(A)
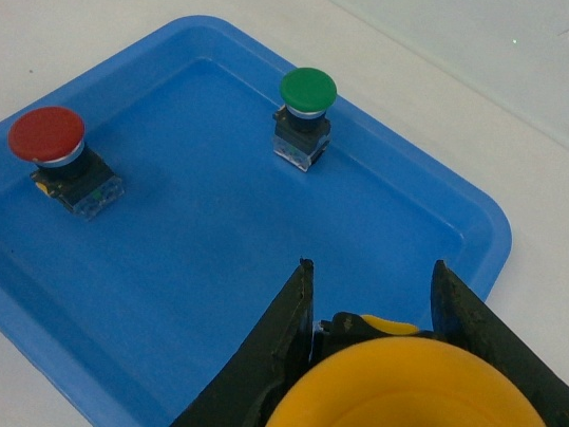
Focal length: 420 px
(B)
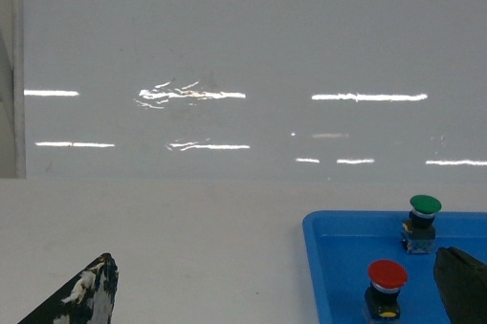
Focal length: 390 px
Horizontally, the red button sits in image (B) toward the right.
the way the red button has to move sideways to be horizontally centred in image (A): right.
